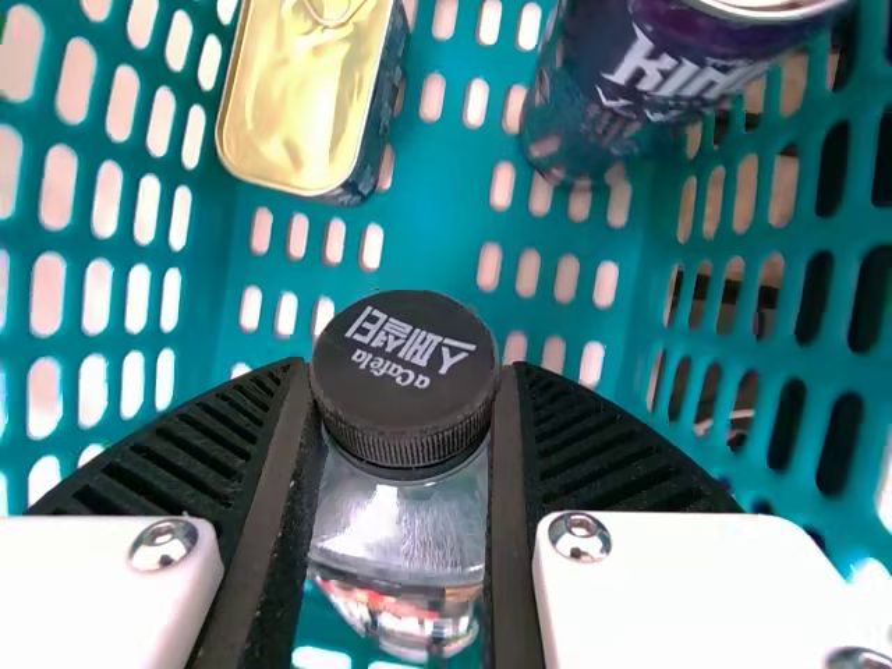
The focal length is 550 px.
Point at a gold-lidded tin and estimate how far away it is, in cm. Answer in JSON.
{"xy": [314, 75], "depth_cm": 20.2}
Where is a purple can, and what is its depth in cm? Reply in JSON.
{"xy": [630, 70], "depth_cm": 12.2}
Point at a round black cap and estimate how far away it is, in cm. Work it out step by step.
Pixel: (404, 372)
Opposite edges: (311, 379), (496, 379)
Span in pixels = 496 - 311 = 185 px
Real span ≈ 3.6 cm
Depth = focal length * real span / span in pixels = 550 * 3.6 / 185 = 10.7 cm
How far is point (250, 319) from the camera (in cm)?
26.0
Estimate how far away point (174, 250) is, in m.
0.22
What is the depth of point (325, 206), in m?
0.26
